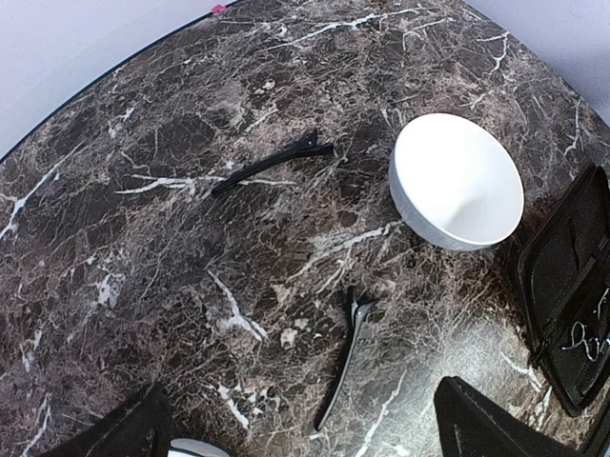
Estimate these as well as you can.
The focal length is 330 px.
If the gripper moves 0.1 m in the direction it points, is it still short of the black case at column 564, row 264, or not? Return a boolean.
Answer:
true
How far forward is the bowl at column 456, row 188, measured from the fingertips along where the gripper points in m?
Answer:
The bowl is 0.207 m ahead.
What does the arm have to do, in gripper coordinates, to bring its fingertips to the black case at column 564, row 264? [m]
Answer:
It's 0.269 m right, 0.048 m down and 0.157 m forward.
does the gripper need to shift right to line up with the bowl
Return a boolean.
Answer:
true
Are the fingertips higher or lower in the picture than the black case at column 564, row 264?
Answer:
In the picture, the fingertips appear lower than the black case at column 564, row 264.
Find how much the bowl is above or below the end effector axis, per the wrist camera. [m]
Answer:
Go 0.010 m up.
